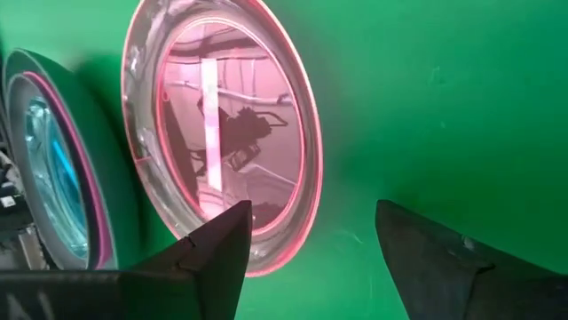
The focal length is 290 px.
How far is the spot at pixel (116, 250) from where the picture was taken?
21.4 cm

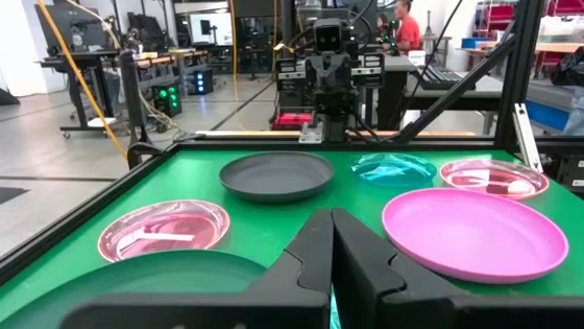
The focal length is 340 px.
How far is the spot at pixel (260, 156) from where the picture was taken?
65.4 cm

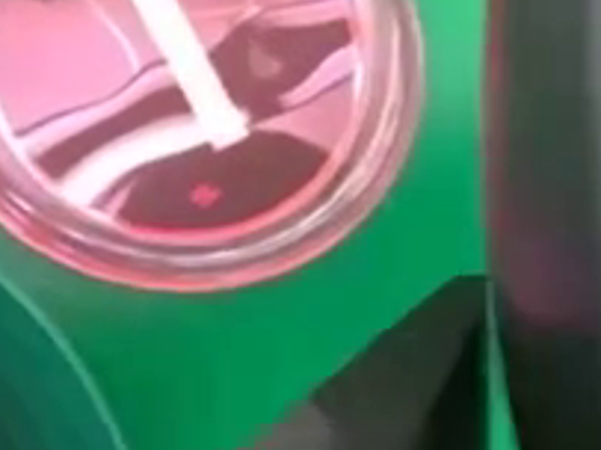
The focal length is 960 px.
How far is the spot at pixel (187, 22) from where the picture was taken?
32.9 cm

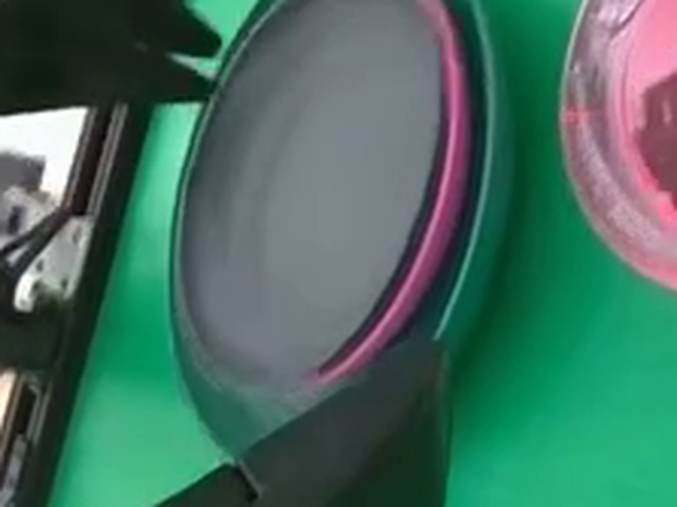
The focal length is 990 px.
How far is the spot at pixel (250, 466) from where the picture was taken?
7.8 cm

